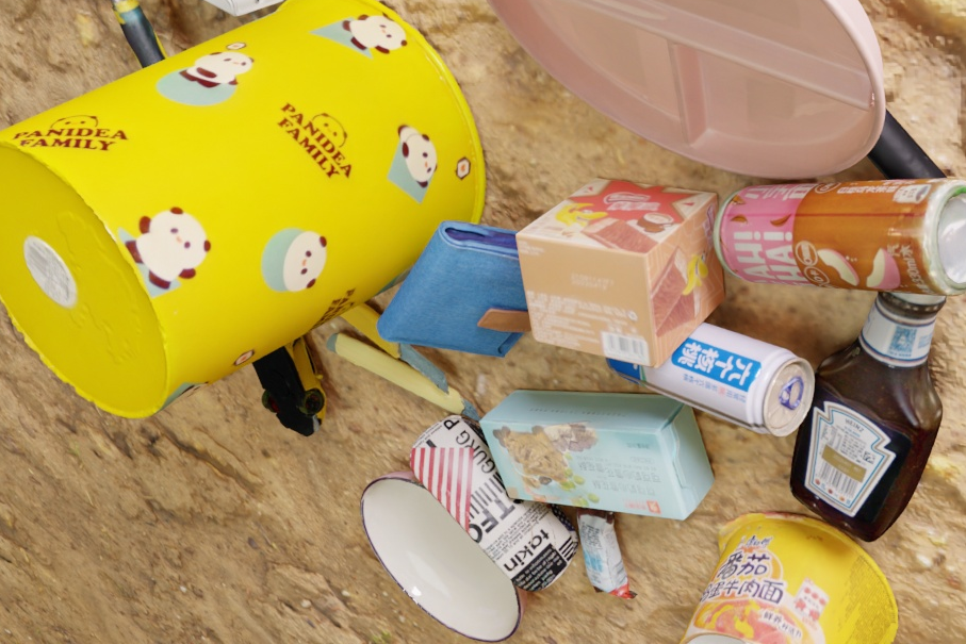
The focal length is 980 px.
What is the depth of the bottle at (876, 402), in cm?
58.5
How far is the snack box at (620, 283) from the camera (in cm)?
61.1
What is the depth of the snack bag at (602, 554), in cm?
80.7
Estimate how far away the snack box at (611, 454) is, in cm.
73.7
